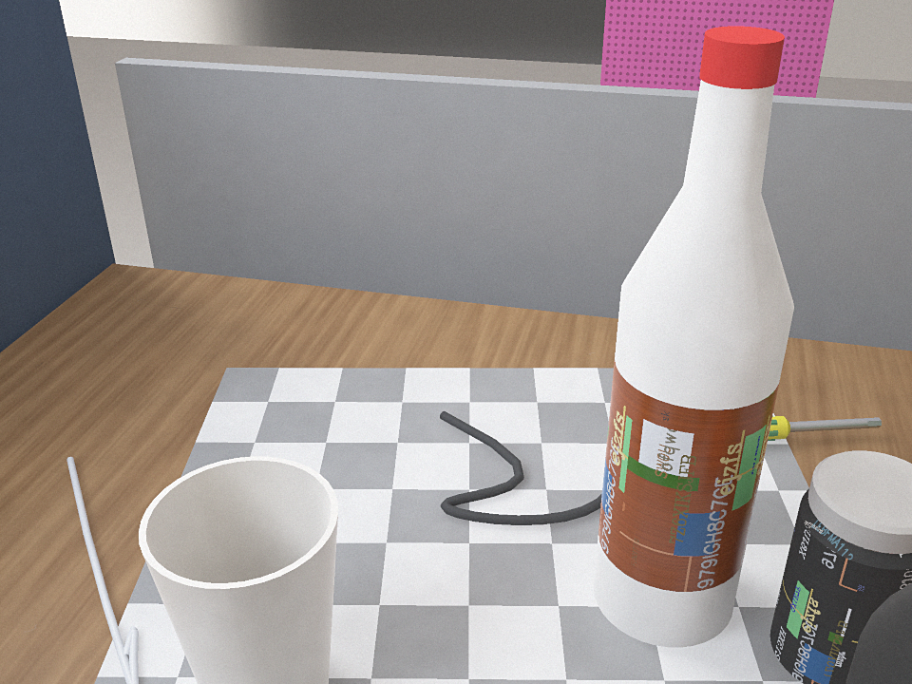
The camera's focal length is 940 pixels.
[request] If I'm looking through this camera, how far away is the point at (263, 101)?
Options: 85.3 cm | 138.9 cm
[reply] 85.3 cm
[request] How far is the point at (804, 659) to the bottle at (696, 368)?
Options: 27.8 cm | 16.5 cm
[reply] 16.5 cm
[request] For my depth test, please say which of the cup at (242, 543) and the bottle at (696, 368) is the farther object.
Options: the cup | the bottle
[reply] the cup
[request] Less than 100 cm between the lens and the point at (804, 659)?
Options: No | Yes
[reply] Yes
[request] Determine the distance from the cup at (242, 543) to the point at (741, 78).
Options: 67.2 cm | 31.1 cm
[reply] 31.1 cm
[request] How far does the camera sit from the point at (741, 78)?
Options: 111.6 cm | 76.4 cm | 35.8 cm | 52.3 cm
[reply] 35.8 cm
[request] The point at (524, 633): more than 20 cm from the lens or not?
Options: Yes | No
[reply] Yes
